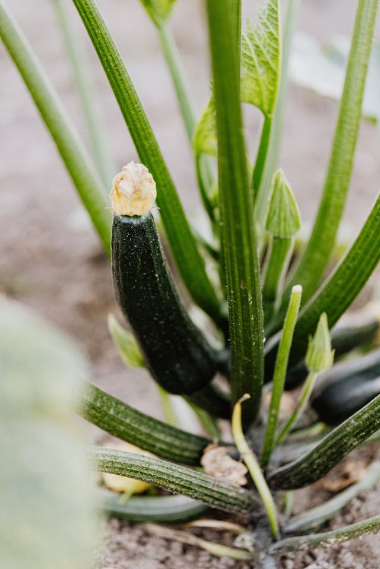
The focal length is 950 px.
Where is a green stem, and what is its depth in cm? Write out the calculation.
Pixel: (186, 110)
Endpoints: (162, 23), (214, 220)
Size in pixels = √((214 − 162)² + (220 − 23)²) = 204 px
Real size ≈ 16.3 cm
Distance from the camera = focal length × real size ÷ size in pixels = 950 × 16.3 ÷ 204 = 75.9 cm
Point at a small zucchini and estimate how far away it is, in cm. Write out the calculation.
Pixel: (154, 291)
Endpoints: (118, 175), (187, 394)
Size in pixels = √((187 − 118)² + (394 − 175)²) = 230 px
Real size ≈ 15.2 cm
Distance from the camera = focal length × real size ÷ size in pixels = 950 × 15.2 ÷ 230 = 62.8 cm
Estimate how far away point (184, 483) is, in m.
0.584
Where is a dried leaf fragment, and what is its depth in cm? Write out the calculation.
Pixel: (223, 466)
Endpoints: (203, 451), (246, 482)
Size in pixels = √((246 − 203)² + (482 − 451)²) = 53 px
Real size ≈ 3.7 cm
Distance from the camera = focal length × real size ÷ size in pixels = 950 × 3.7 ÷ 53 = 66.3 cm
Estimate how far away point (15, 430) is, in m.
0.448
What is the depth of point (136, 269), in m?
0.606
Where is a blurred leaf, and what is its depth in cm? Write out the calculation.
Pixel: (206, 131)
Endpoints: (205, 153), (211, 95)
Size in pixels = √((211 − 205)² + (153 − 95)²) = 58 px
Real size ≈ 4.0 cm
Distance from the camera = focal length × real size ÷ size in pixels = 950 × 4.0 ÷ 58 = 65.5 cm
